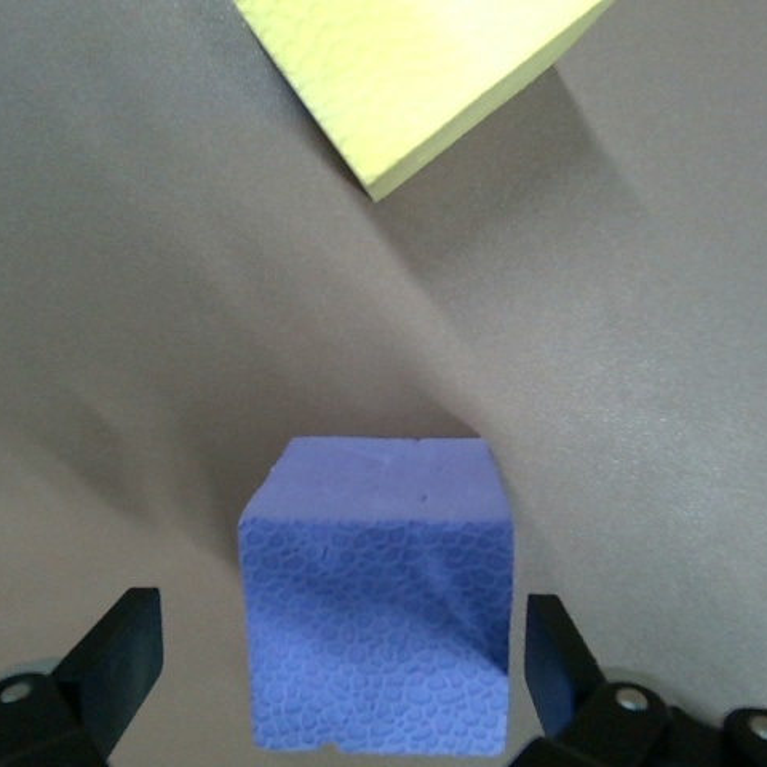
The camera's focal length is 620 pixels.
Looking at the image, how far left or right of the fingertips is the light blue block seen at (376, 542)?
About 0.9 centimetres right.

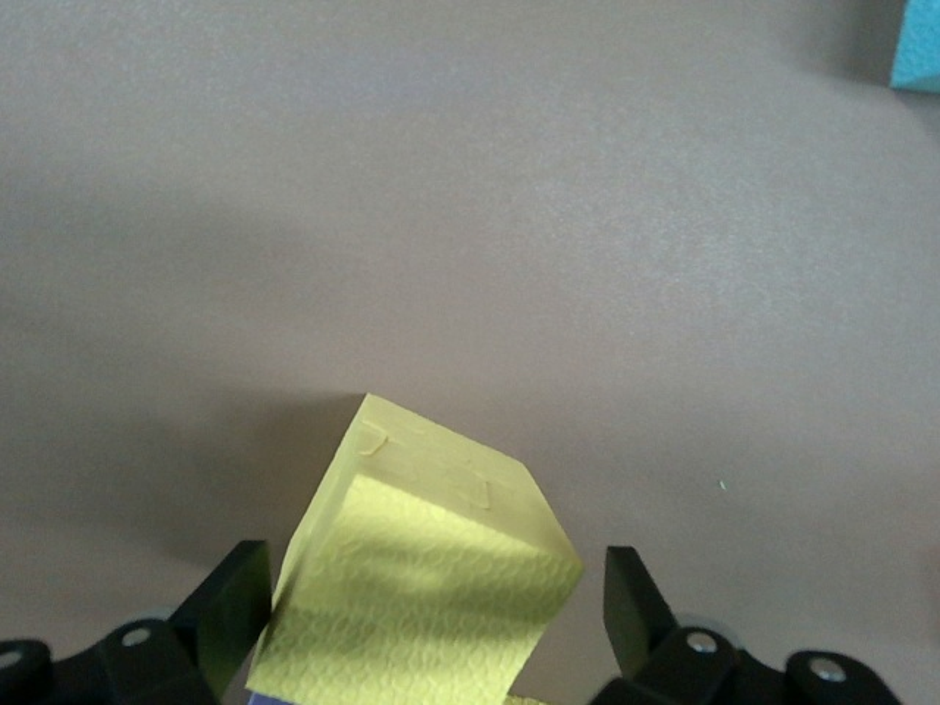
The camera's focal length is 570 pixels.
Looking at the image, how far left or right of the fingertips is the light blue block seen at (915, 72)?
About 14.6 centimetres right.

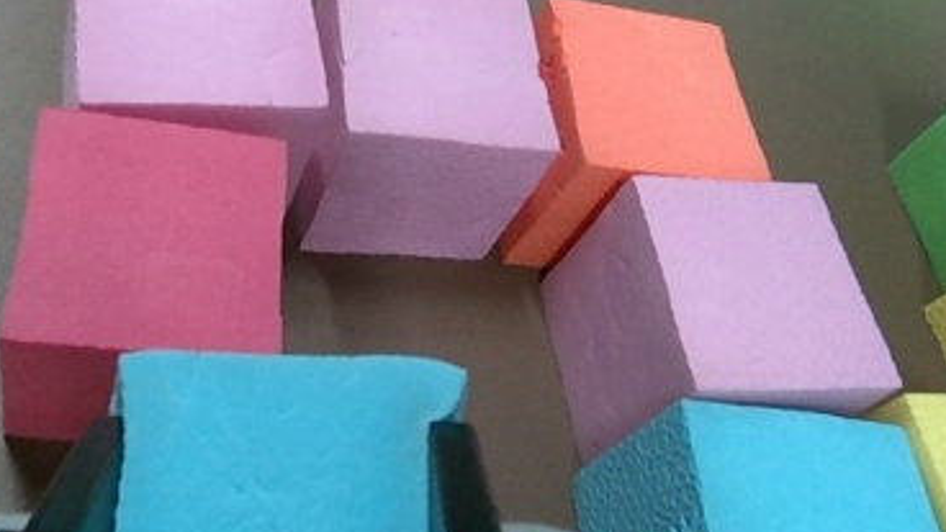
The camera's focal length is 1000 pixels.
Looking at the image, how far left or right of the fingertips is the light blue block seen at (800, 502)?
About 11.3 centimetres right.

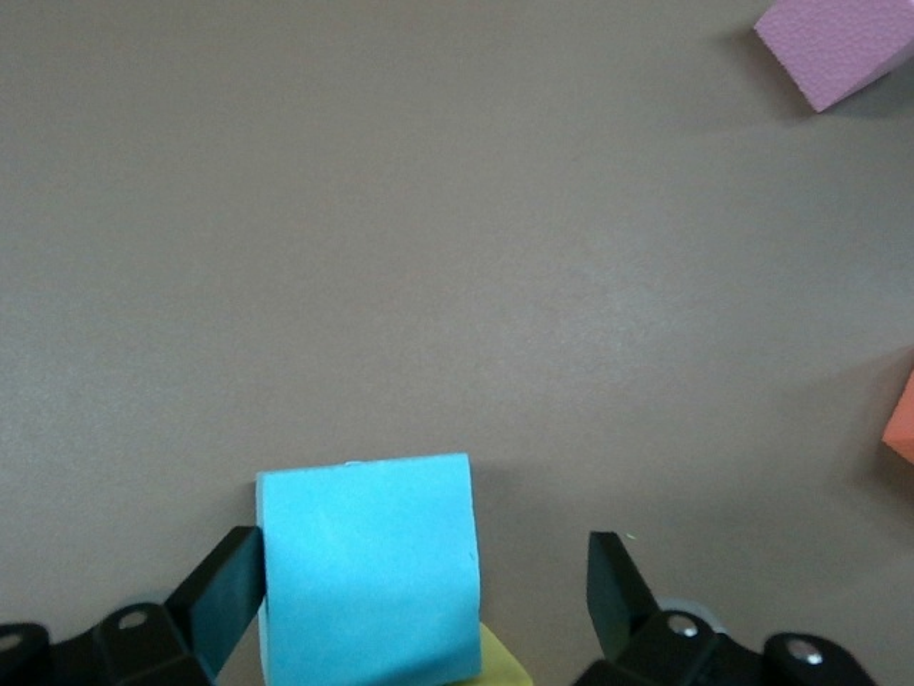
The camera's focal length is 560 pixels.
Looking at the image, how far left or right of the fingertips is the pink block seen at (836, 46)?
About 19.3 centimetres right.

